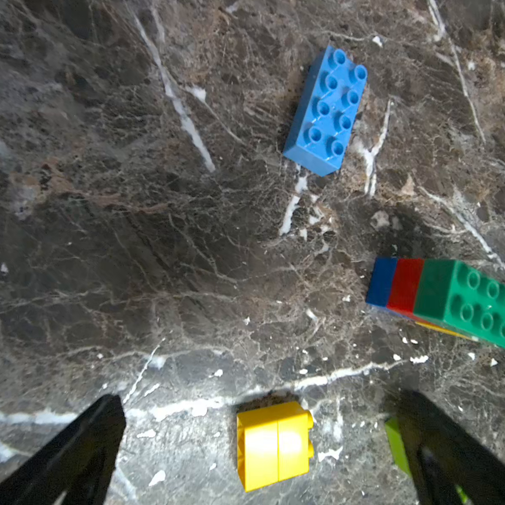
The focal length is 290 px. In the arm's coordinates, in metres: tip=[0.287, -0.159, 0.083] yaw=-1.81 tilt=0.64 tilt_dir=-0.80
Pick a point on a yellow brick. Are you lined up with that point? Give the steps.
Yellow brick: pixel (272, 445)
Where the gripper would land if lowered vertically: (211, 346)
Offset right in the image ≈ 0.031 m
Offset up in the image ≈ -0.050 m
Image right, in the arm's axes = (cos(yaw), sin(yaw)) = (cos(-1.81), sin(-1.81)) = (-0.237, -0.972)
Image up, in the arm's axes = (-sin(yaw), cos(yaw)) = (0.972, -0.237)
Move = offset right · image right + offset up · image up = 0.031 · (-0.237, -0.972) + (-0.050) · (0.972, -0.237) = (-0.056, -0.018) m
New position = tip + move = (0.287, -0.159) + (-0.056, -0.018) = (0.231, -0.177) m
Distance to move = √((-0.056)² + (-0.018)²) = 0.059 m
Lined up (within 0.02 m)? 0.059 ≥ 0.02, so no
